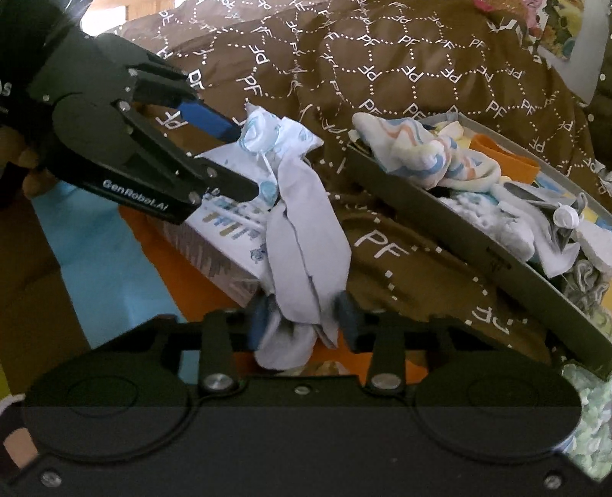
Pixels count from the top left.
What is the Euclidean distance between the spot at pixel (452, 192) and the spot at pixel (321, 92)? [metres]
0.194 m

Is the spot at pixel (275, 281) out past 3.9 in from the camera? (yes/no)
yes

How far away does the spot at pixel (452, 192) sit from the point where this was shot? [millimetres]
235 mm

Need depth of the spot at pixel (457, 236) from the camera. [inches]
7.5 in

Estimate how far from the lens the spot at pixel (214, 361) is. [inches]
2.5 in

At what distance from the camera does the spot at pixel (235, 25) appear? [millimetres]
350 mm

